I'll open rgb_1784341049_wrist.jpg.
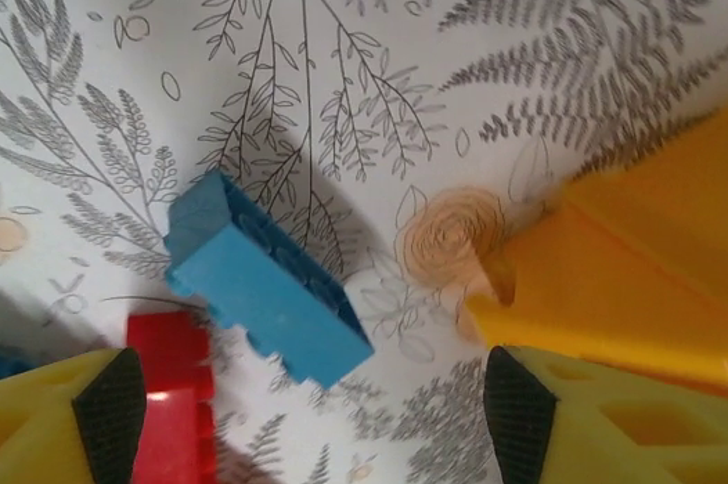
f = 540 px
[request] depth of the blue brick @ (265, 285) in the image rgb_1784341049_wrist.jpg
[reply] 135mm
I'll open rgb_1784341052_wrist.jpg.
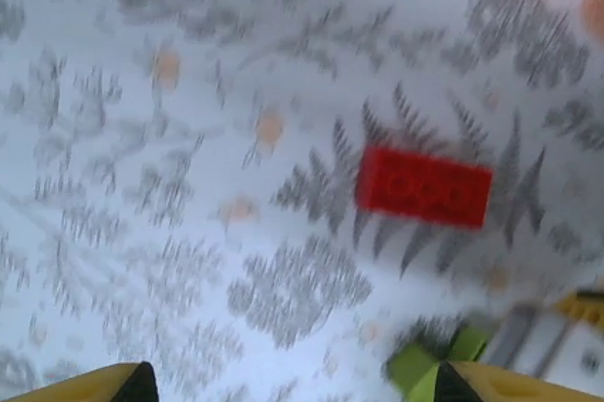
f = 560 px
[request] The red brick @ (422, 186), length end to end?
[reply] 68mm
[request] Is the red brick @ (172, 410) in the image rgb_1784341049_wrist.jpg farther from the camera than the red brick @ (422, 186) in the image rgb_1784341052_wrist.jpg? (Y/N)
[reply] N
